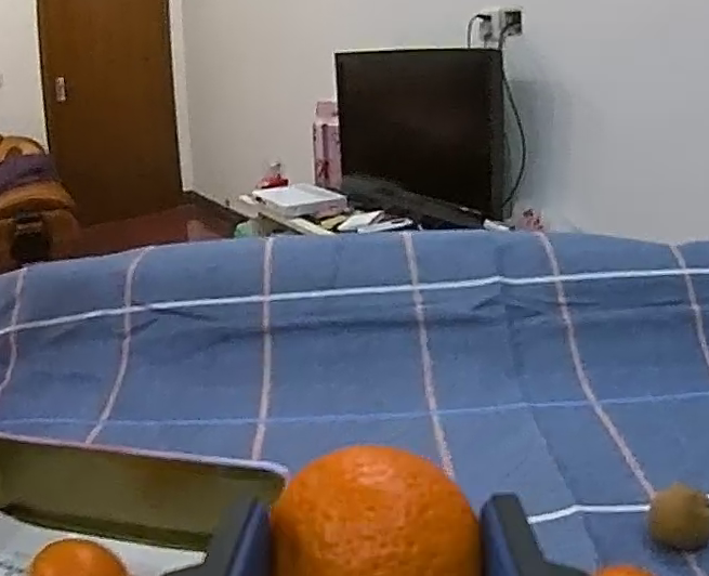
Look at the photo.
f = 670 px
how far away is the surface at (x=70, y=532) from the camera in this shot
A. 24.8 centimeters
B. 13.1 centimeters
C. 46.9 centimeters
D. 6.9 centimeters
A. 24.8 centimeters
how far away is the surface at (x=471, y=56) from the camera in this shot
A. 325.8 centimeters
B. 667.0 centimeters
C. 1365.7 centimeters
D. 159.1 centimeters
D. 159.1 centimeters
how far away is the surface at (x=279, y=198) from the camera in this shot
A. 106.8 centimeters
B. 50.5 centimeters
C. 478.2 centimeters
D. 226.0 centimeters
D. 226.0 centimeters
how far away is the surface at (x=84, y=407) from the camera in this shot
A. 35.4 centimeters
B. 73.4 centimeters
A. 35.4 centimeters
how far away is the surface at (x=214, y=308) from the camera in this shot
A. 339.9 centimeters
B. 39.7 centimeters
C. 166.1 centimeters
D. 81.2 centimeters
B. 39.7 centimeters
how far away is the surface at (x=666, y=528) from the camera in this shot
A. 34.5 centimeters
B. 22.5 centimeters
B. 22.5 centimeters
